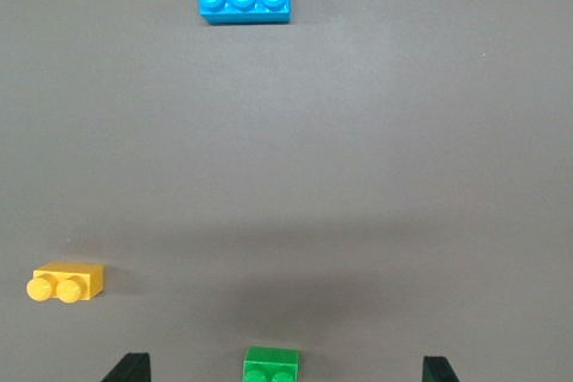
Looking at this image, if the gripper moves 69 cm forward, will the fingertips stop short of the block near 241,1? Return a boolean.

false

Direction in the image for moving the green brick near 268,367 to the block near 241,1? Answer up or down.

up

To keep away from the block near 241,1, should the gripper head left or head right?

right

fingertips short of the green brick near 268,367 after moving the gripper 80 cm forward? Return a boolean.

false

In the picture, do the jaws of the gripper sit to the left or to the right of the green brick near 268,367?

right

